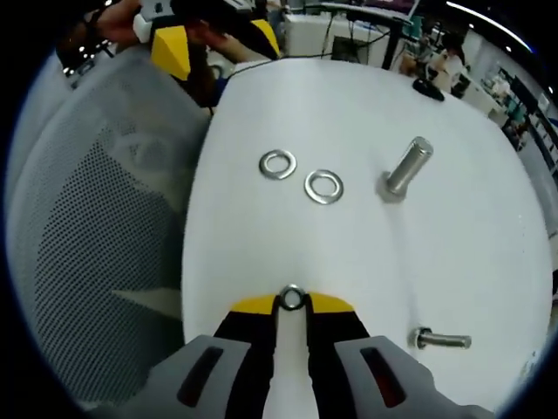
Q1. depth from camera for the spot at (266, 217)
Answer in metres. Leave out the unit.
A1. 0.150

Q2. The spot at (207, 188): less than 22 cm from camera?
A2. yes

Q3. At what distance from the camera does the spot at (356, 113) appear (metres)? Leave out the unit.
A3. 0.215

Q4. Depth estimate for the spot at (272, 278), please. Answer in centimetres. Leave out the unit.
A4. 12.9

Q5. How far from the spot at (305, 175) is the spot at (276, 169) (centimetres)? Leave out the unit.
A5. 2.8

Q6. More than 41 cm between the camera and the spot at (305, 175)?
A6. no

